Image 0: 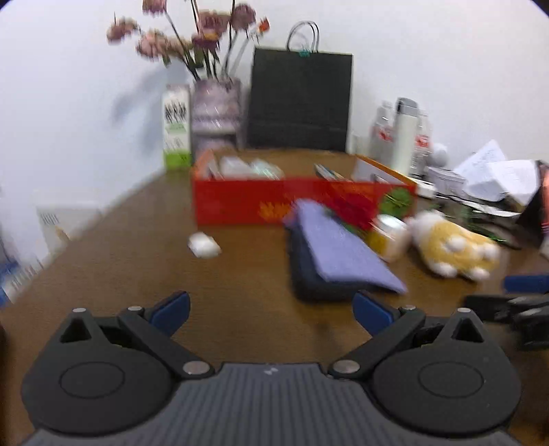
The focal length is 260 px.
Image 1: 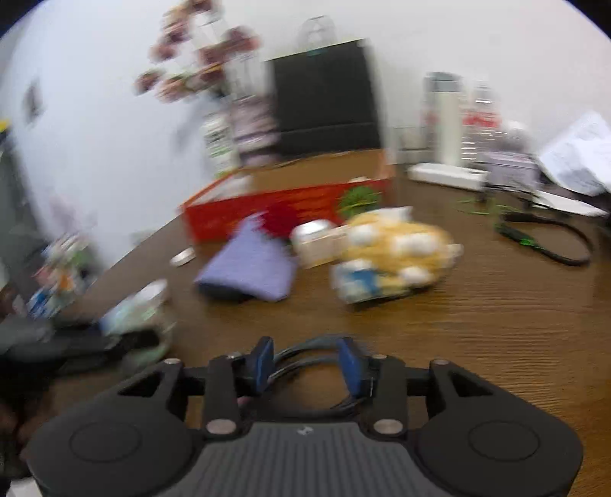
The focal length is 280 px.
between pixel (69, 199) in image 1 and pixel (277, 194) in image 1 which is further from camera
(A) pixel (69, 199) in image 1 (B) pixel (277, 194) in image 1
A
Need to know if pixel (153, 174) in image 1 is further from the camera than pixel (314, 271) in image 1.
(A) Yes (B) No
A
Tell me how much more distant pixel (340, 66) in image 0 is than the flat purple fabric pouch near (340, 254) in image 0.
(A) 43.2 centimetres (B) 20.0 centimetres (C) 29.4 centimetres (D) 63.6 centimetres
C
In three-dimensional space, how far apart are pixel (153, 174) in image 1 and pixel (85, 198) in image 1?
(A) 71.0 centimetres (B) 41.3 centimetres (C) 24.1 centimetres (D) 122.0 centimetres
A
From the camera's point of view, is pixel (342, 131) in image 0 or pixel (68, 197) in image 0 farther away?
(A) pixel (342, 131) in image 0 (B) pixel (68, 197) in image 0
B
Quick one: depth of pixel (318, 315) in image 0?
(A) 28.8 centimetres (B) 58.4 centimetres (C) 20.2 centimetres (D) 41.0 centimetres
C
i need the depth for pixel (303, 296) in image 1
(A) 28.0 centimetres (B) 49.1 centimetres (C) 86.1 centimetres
A
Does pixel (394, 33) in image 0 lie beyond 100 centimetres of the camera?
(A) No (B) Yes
A
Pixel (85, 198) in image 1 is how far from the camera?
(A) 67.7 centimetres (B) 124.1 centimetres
B
